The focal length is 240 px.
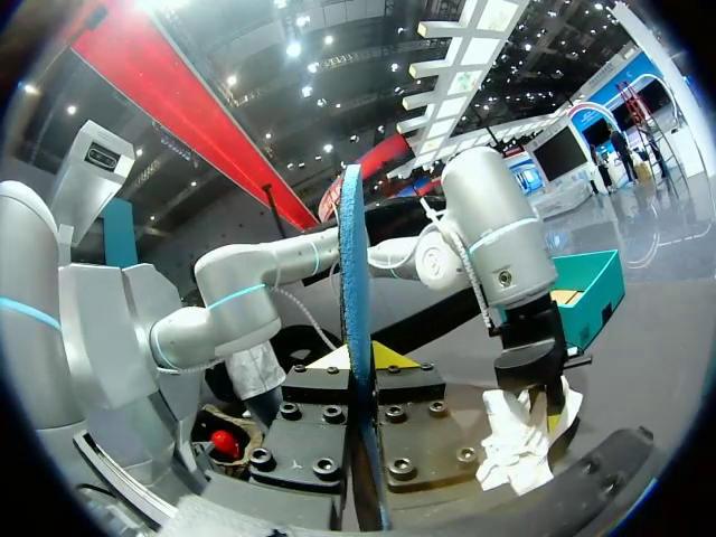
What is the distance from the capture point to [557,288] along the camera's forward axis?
2.244ft

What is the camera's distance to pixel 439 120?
7027mm

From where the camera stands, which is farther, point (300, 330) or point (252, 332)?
point (300, 330)

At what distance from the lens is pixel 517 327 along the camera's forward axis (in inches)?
8.39

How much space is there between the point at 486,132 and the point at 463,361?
9611 mm

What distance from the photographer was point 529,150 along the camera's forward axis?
5803 mm

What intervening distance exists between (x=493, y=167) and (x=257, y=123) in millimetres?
6612

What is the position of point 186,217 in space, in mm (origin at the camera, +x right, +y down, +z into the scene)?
(-5915, -1348, 6258)

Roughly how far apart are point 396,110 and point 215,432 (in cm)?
831.4

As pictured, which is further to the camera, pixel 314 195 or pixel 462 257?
pixel 314 195

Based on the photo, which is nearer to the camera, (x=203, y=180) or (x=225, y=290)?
(x=225, y=290)

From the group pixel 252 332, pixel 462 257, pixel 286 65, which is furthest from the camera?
pixel 286 65

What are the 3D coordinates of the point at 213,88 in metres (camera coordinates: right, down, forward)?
(-3.423, -3.855, 3.557)

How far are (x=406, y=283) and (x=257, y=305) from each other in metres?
2.40

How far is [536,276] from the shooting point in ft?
0.64

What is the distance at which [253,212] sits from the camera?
266.52 inches

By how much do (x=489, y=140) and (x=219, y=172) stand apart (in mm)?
9436

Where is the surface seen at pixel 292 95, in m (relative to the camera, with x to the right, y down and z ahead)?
(-1.792, -4.115, 4.813)

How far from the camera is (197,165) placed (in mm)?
4922

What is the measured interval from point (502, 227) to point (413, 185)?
807.2 cm

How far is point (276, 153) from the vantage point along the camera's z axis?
20.518 ft

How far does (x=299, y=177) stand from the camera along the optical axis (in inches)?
291.10

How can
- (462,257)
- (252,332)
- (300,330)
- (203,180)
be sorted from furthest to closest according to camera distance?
1. (203,180)
2. (300,330)
3. (252,332)
4. (462,257)
